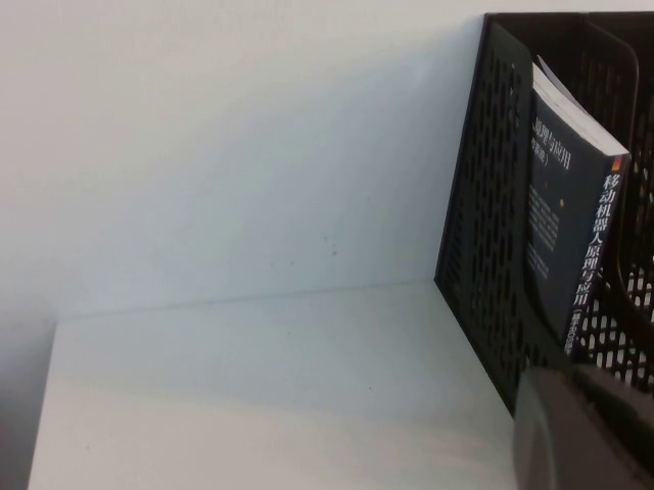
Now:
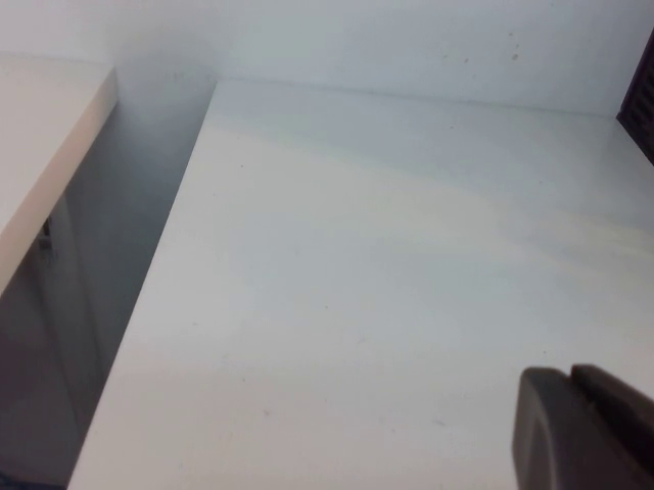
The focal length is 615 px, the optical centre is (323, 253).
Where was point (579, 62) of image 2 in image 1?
[390, 246]
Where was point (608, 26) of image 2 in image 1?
[406, 216]
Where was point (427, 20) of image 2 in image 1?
[248, 241]
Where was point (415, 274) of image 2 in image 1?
out of view
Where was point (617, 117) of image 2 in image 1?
[434, 280]
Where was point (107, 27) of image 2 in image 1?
out of view
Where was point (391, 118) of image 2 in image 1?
[232, 334]
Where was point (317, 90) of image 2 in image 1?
[158, 312]
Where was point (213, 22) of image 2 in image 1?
[40, 279]
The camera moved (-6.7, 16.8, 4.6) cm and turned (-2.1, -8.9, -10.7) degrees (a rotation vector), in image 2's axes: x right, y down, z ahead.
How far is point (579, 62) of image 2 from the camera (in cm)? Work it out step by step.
Same point in image 1: (390, 246)
Lens distortion: small
Corrected for the turn = (390, 246) rotated by (2.1, 8.9, 10.7) degrees = (491, 245)
Parallax in y = 245 - 62 = 183 px
Pixels from centre = 245 - 253 = -8 px
Depth = (focal length * move down - pixels from centre * move ahead) / parallax = (615 * 16.8 - (-8) * 4.6) / 183 = (10332 - (-36.8)) / 183 = 10368.8 / 183 = 56.7 cm
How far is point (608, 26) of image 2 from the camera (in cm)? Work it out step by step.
Same point in image 1: (406, 216)
Lens distortion: small
Corrected for the turn = (406, 216) rotated by (2.1, 8.9, 10.7) degrees = (514, 218)
Parallax in y = 218 - 26 = 192 px
Pixels from centre = 218 - 253 = -35 px
Depth = (focal length * move down - pixels from centre * move ahead) / parallax = (615 * 16.8 - (-35) * 4.6) / 192 = (10332 - (-161)) / 192 = 10493 / 192 = 54.7 cm
